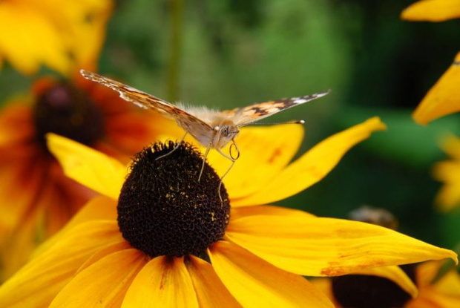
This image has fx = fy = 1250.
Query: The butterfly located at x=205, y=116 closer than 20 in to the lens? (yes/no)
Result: yes
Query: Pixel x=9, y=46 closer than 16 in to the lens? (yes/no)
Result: yes
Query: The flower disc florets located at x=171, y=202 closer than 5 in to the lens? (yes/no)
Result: no
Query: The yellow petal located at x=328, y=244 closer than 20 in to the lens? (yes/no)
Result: yes
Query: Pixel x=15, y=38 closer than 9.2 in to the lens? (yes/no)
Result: no
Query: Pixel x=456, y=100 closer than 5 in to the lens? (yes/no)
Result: no
